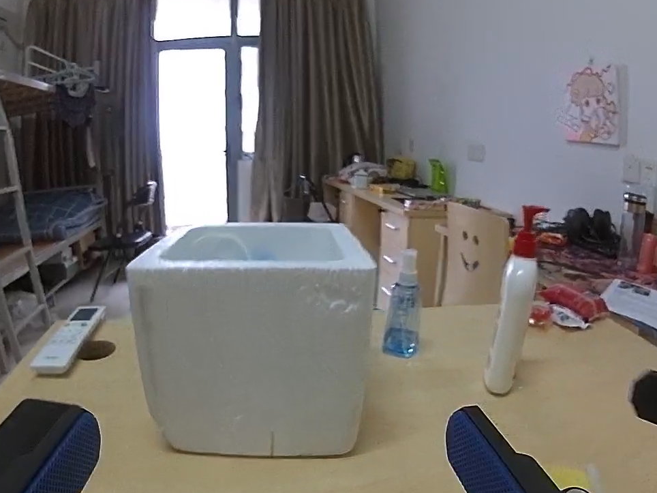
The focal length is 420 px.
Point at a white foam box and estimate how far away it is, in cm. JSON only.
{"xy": [252, 338], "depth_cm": 28.9}
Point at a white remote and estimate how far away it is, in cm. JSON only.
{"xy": [68, 338], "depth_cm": 48.7}
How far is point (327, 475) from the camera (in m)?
0.305
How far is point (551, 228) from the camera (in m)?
1.239
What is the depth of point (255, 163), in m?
3.592
